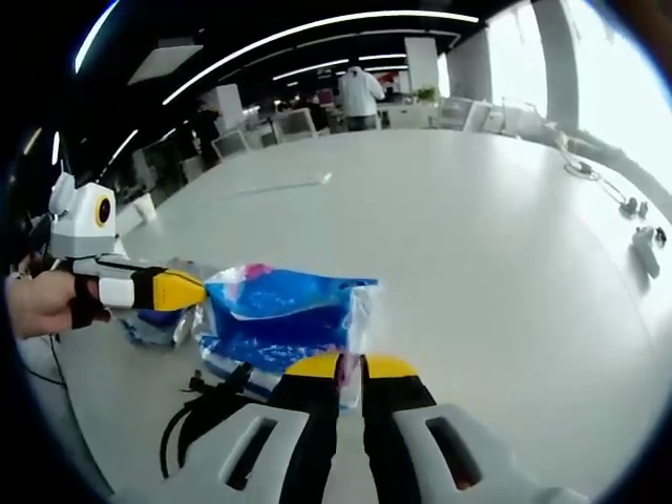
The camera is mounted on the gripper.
**I want the one farther from the camera, pixel (348, 127) or the blue packet near (278, 315).**
pixel (348, 127)

**From the camera, how far is the person near (360, 92)? Measure in centimeters.**
201.9

**Camera-to-pixel (163, 238) range? Measure in centimeters.**
36.1

**In this image, is pixel (343, 175) over 64 centimetres away from the camera? Answer yes or no.**
no

**closer one? pixel (434, 289) / pixel (174, 238)**
pixel (434, 289)

**In the actual world, the blue packet near (278, 315) is how far from the person near (360, 92)? Measure in centimeters.**
266.8

